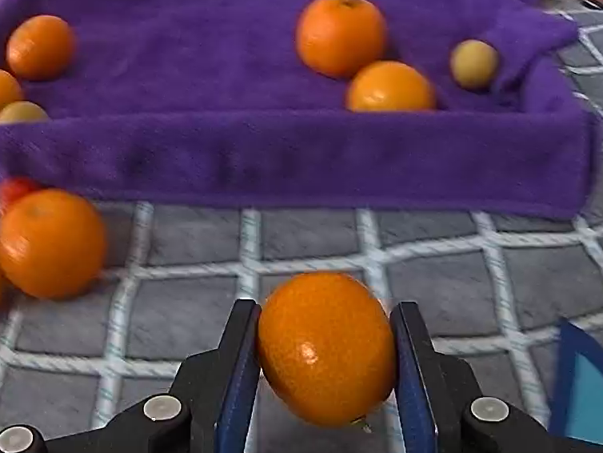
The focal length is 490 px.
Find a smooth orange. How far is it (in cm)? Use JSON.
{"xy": [341, 34], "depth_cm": 21.7}
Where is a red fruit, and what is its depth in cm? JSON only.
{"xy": [12, 189], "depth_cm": 16.2}
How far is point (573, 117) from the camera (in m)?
0.162
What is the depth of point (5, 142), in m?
0.164
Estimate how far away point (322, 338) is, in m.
0.099
